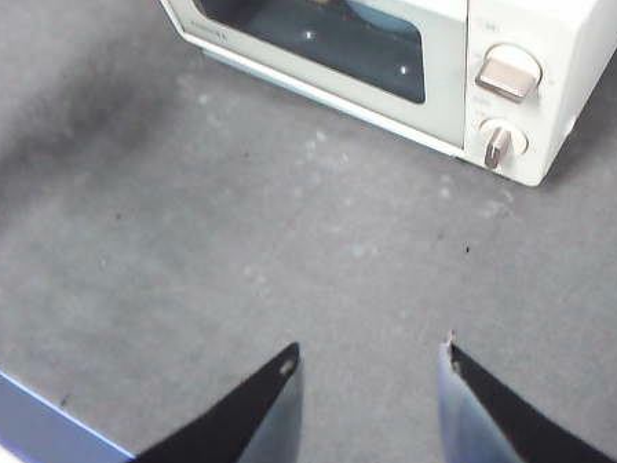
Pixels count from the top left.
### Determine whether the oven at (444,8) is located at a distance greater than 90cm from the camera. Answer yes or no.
no

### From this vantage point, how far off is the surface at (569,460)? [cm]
8

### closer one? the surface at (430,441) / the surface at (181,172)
surface at (430,441)

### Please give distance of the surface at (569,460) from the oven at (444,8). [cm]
33

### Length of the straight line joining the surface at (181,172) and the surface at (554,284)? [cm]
33

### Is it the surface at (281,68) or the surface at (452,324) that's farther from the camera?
surface at (281,68)

